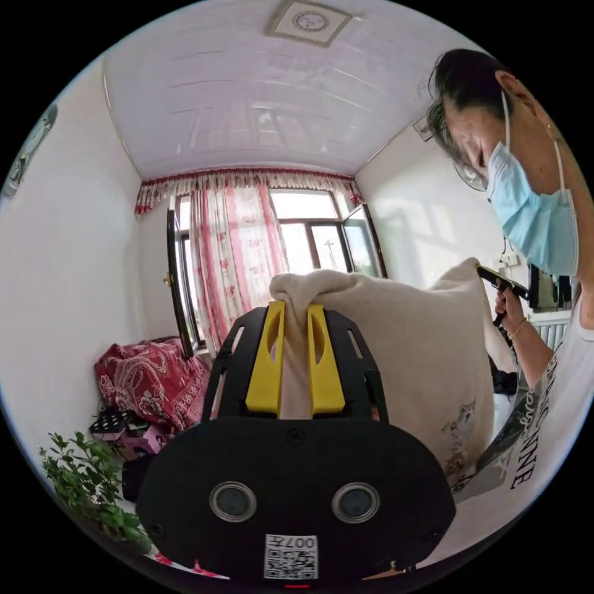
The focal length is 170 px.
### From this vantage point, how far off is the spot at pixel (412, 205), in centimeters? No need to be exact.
Roughly 181 cm from the viewpoint.

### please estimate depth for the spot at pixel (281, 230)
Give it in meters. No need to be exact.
It's about 2.14 m away.

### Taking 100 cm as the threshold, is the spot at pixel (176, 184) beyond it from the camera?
Yes.

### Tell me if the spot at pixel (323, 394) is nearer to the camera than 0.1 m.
Yes.

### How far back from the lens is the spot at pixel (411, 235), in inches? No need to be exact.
The spot at pixel (411, 235) sits about 77 in away.

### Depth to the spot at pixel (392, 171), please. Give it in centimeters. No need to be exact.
Estimated at 188 cm.

